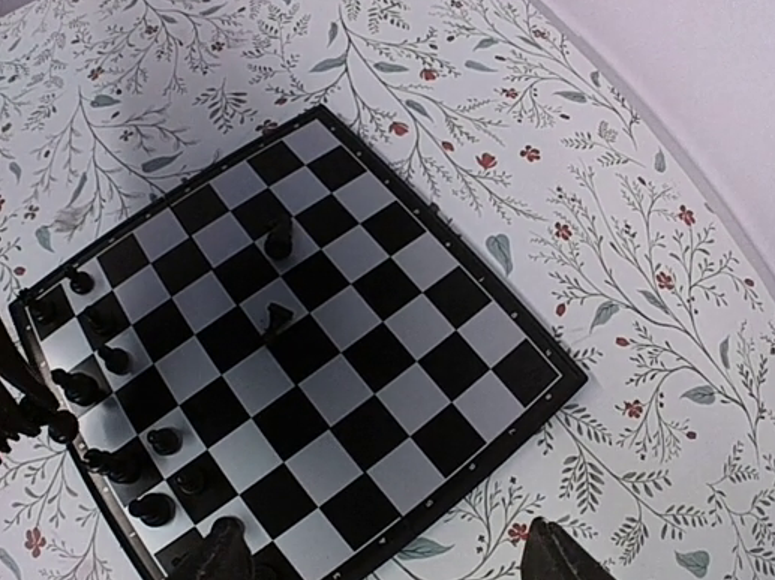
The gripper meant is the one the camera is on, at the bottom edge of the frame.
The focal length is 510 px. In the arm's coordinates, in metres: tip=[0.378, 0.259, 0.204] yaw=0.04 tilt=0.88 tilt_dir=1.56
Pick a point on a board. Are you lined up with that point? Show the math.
Board: pixel (390, 340)
Spot straight below the gripper: (365, 531)
Offset right in the image: about 0.017 m
Offset up in the image: about 0.110 m
Image right, in the arm's axes = (cos(yaw), sin(yaw)) = (cos(0.04), sin(0.04)) = (0.999, 0.040)
Image up, in the arm's axes = (-sin(yaw), cos(yaw)) = (-0.040, 0.999)
Move = offset right * image right + offset up * image up = 0.017 * (0.999, 0.040) + 0.110 * (-0.040, 0.999) = (0.013, 0.111) m
Goal = tip + move = (0.378, 0.259) + (0.013, 0.111) = (0.391, 0.370) m
Length of the move = sqrt(0.013^2 + 0.111^2) = 0.112 m
Lined up (within 0.02 m)? 0.112 >= 0.02, so no
